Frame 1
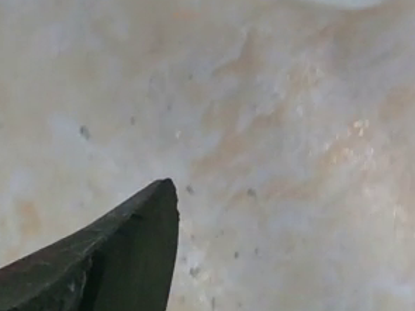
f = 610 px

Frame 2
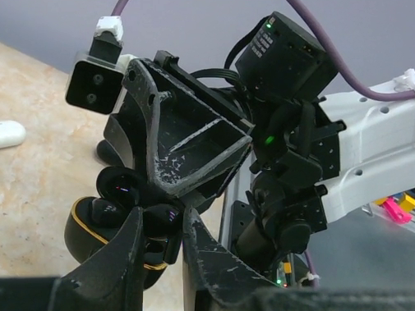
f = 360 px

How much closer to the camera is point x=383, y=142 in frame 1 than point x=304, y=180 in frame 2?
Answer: 9.6 cm
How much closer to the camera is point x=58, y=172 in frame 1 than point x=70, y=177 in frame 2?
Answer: 14.9 cm
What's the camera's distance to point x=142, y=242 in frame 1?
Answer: approximately 12.4 cm
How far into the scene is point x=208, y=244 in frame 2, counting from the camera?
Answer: approximately 10.4 cm
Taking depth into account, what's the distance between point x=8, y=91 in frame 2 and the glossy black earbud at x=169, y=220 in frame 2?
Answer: approximately 50.7 cm
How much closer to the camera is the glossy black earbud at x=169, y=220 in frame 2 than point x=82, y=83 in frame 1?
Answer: 14.6 cm
